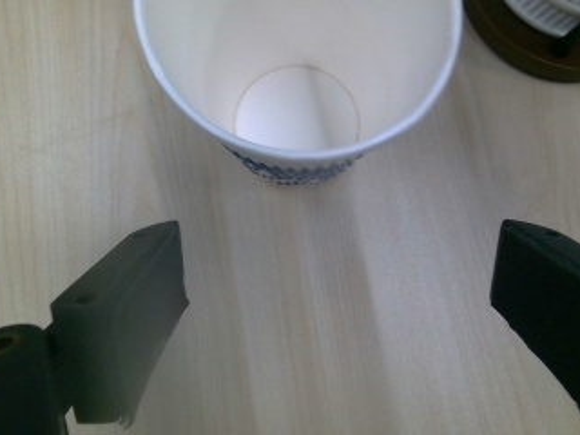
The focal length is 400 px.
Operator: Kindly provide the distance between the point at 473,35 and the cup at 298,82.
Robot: 8.8 centimetres
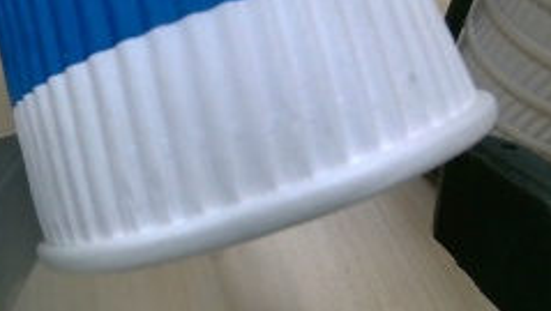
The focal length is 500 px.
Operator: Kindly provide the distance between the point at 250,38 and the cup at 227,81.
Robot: 0.5 centimetres
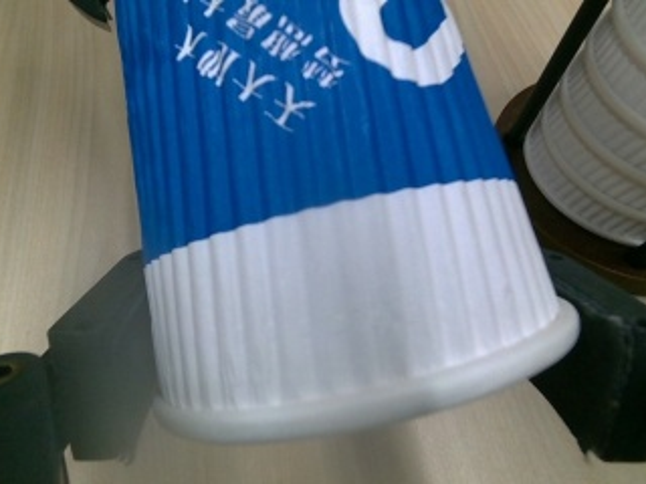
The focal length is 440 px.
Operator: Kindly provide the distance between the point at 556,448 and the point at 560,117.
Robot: 11.3 centimetres
